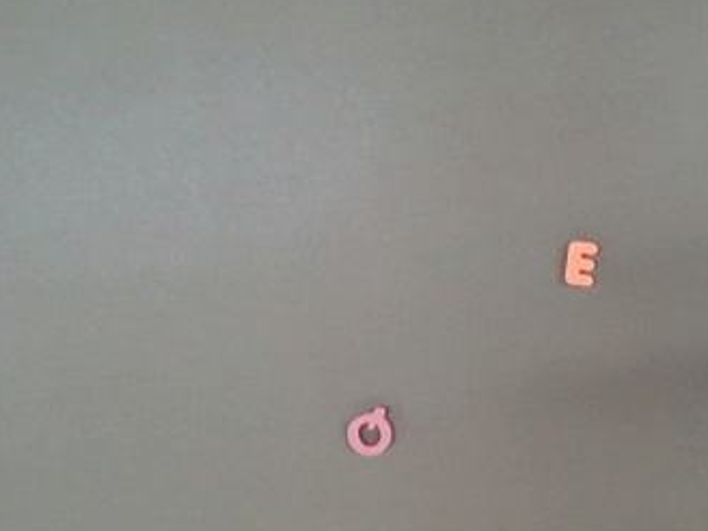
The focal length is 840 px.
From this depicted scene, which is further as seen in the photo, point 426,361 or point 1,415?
point 1,415

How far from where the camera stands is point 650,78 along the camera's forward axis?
584mm

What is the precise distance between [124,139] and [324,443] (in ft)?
0.878

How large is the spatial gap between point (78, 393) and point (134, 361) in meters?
0.051

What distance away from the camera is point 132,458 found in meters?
0.661

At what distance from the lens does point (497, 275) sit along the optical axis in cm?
61.1

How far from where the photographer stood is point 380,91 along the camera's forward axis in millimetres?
612

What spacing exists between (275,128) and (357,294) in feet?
0.439

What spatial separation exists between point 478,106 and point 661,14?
0.146 m

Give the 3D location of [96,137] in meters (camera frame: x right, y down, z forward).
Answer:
(-0.184, -0.092, 0.643)

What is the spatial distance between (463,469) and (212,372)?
0.665 feet

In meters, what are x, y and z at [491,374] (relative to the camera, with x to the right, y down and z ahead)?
(0.103, 0.082, 0.618)

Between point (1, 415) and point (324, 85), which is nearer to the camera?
point (324, 85)

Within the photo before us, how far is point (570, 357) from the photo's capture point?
23.96 inches

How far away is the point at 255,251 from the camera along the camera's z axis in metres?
0.634

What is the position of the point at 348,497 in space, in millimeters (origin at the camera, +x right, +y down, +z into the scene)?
(-4, 178, 641)

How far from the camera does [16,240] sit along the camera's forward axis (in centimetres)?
65.8

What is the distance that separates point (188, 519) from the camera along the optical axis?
25.96 inches

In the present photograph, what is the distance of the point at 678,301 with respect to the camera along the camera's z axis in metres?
0.594

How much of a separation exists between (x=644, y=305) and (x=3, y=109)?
489 mm
